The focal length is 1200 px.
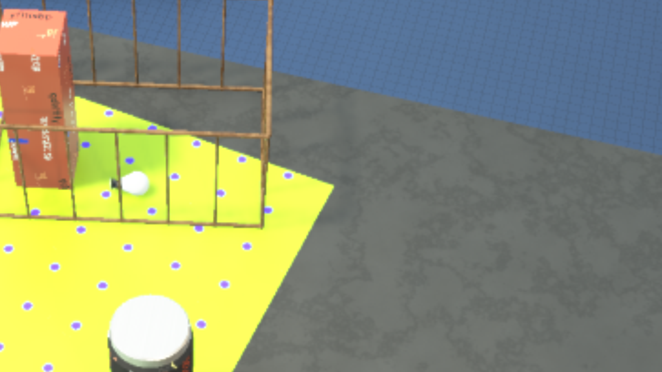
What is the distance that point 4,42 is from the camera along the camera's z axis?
3.944ft

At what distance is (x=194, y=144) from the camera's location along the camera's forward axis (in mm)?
1409

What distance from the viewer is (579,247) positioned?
53.42 inches

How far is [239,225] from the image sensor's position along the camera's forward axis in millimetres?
1325

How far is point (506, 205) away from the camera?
1.389m

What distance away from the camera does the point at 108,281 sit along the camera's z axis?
1.263 m

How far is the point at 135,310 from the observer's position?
1.067m

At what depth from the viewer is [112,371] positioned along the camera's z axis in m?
1.078
